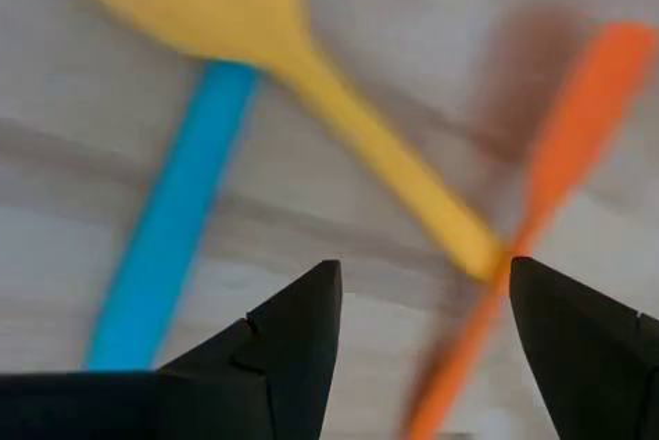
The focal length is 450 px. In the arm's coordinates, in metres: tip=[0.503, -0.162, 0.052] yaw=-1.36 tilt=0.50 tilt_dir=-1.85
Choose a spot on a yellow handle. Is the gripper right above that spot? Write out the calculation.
Yellow handle: pixel (468, 240)
Spot straight below the gripper: (348, 181)
Offset right in the image ~ 0.043 m
Offset up in the image ~ -0.032 m
Image right, in the arm's axes = (cos(yaw), sin(yaw)) = (cos(-1.36), sin(-1.36)) = (0.209, -0.978)
Image up, in the arm's axes = (-sin(yaw), cos(yaw)) = (0.978, 0.209)
Move = offset right * image right + offset up * image up = 0.043 * (0.209, -0.978) + (-0.032) * (0.978, 0.209) = (-0.022, -0.049) m
New position = tip + move = (0.503, -0.162) + (-0.022, -0.049) = (0.481, -0.211) m
Distance to move = sqrt((-0.022)**2 + (-0.049)**2) = 0.054 m
Lined up (within 0.02 m)? 0.054 >= 0.02, so no
